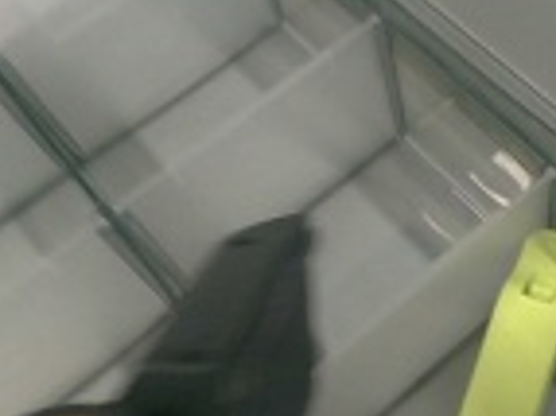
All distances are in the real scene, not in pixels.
straight-line distance the spot at pixel column 173, row 414 to the spot at pixel column 71, row 75: 13.8 cm.
estimated depth of the spot at pixel column 173, row 414: 7.1 cm.
depth to the spot at pixel column 71, row 75: 19.6 cm.
estimated depth of the spot at pixel column 363, row 200: 19.4 cm.
